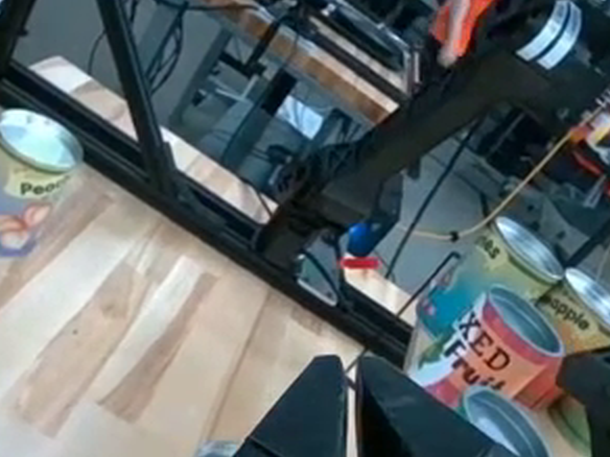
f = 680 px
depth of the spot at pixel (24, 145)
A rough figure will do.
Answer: 51 cm.
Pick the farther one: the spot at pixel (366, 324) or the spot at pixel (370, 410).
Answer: The spot at pixel (366, 324).
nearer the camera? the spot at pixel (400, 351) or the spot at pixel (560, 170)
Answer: The spot at pixel (400, 351).
